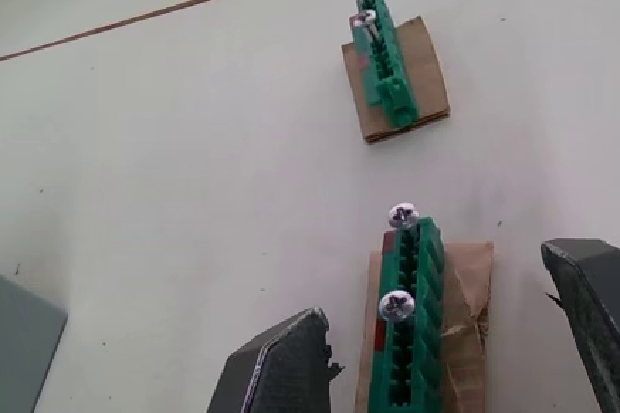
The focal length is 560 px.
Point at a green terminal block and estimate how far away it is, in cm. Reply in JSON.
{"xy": [403, 400], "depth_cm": 9.0}
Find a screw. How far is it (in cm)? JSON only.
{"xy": [397, 305], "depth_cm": 9.5}
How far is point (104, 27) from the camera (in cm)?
23.5
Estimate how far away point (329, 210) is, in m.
0.144
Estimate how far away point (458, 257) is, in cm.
11.8
